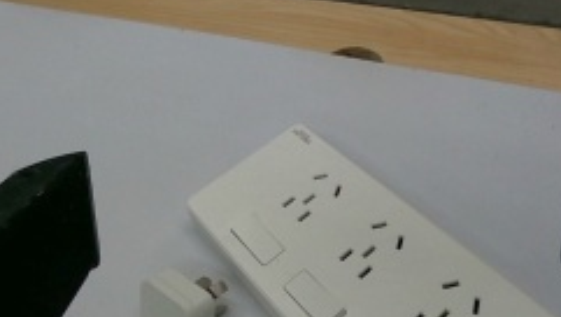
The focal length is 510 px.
Operator: Is it pixel (438, 87) or pixel (545, 276) that's farther from the camera?
Robot: pixel (438, 87)
Operator: How far off is pixel (161, 241) from whoever took this picture? Round it.
Robot: about 30 centimeters
Operator: Distance, pixel (541, 122) to pixel (210, 26)? Round it.
Robot: about 29 centimeters
Operator: Camera-to-pixel (375, 220) range? Round it.
Robot: about 26 centimeters
Operator: Give me the range from the camera to pixel (541, 122). Round it.
Robot: about 31 centimeters
